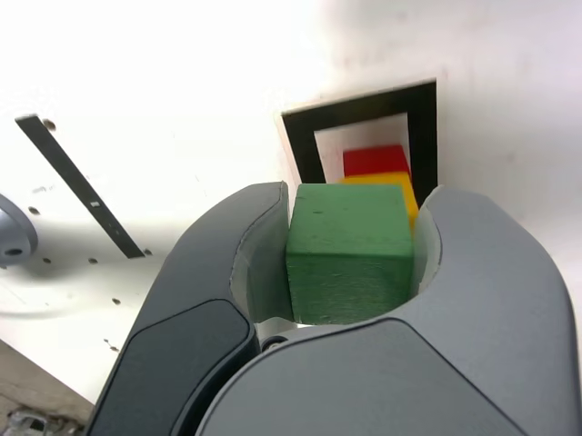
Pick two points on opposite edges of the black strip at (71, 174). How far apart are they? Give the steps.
Real size ≈ 14.7 cm
Endpoints: (24, 117), (138, 256)
Size in pixels = √((138 − 24)² + (256 − 117)²) = 180 px
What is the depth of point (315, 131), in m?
0.241
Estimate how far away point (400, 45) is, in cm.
20.2
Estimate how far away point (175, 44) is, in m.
0.212
